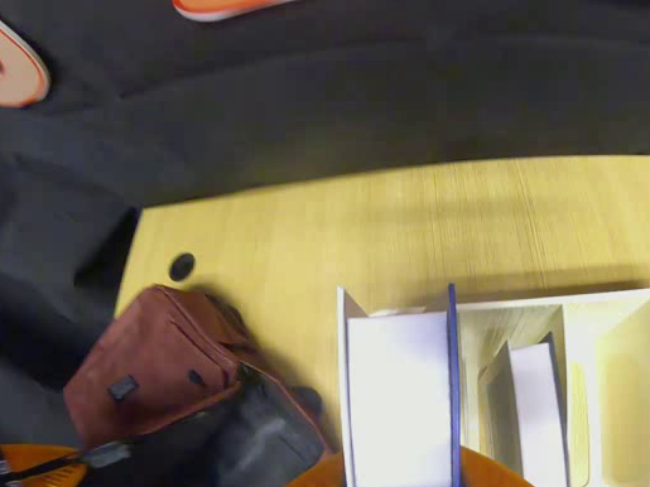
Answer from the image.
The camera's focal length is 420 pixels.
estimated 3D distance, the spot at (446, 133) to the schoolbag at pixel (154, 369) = 49.7 cm
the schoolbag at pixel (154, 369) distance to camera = 45.3 cm
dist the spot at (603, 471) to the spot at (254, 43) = 62.2 cm
